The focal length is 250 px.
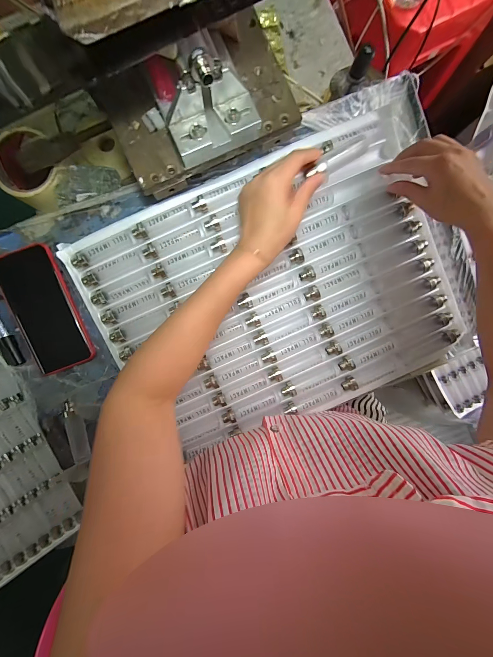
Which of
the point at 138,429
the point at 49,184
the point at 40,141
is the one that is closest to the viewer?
the point at 138,429

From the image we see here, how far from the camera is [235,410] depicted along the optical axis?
1.146ft

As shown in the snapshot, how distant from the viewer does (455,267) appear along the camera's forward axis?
0.359 metres

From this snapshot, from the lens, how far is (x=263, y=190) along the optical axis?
0.241 meters

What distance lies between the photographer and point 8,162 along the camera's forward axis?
13.67 inches

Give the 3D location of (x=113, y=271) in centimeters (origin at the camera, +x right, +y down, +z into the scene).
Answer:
(-17.1, -7.4, 32.3)

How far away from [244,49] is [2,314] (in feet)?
1.437

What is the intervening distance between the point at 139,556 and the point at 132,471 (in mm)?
55

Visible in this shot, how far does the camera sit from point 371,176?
0.341 meters

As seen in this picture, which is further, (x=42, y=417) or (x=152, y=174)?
(x=42, y=417)

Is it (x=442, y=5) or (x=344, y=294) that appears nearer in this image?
(x=344, y=294)

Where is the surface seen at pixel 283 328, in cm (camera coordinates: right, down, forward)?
(5.0, 0.0, 33.6)

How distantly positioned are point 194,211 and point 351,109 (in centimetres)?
24.7

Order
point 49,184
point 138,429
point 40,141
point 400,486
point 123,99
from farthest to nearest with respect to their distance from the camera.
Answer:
point 49,184, point 40,141, point 123,99, point 138,429, point 400,486

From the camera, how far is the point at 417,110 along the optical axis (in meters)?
0.335

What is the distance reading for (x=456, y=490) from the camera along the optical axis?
169 mm

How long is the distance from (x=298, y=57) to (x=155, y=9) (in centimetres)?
32.7

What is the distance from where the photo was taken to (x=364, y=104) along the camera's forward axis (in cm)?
33.0

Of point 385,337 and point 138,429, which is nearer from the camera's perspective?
point 138,429

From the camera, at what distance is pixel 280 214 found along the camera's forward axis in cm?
24.6

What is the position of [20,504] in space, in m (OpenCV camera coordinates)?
(-0.433, 0.337, 0.481)

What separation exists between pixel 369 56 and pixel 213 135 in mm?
219

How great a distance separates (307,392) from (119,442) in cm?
23.4
